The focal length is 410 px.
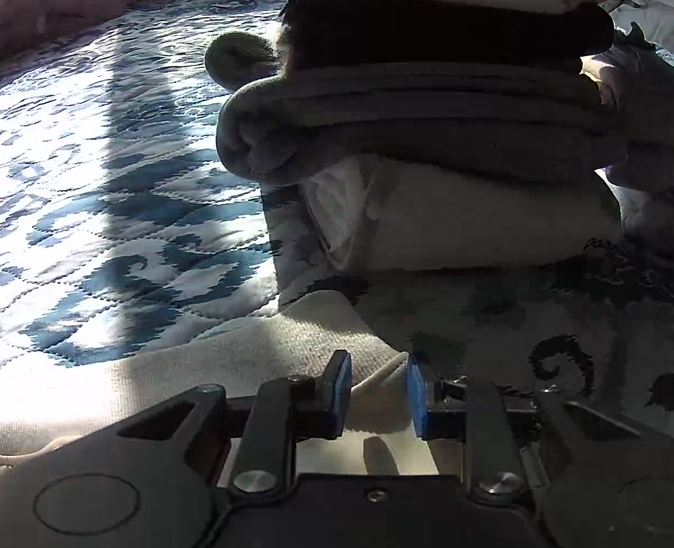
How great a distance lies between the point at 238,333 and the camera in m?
0.18

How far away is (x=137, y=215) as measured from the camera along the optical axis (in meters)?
0.25

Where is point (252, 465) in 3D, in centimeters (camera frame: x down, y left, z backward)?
(3.4, 1.6, -6.7)

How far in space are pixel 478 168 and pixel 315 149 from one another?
8.9 cm

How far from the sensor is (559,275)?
0.23 m

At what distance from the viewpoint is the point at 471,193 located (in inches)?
8.03

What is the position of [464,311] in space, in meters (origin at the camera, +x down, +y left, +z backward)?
(0.020, -0.067, -0.212)

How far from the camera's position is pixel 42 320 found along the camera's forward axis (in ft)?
0.62

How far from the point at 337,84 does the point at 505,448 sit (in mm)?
178

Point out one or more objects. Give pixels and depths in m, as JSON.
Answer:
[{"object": "blue-and-white quilted bed cover", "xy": [72, 194], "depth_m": 0.264}]

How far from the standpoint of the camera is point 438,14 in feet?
0.63

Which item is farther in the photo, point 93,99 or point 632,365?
point 93,99

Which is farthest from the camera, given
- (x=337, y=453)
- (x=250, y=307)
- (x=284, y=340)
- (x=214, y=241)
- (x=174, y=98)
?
(x=174, y=98)

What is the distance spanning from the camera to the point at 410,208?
19.3cm

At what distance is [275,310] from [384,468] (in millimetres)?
96

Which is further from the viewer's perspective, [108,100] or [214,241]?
[108,100]

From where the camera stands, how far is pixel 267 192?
273 millimetres

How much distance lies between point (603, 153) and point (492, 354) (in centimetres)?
14.8
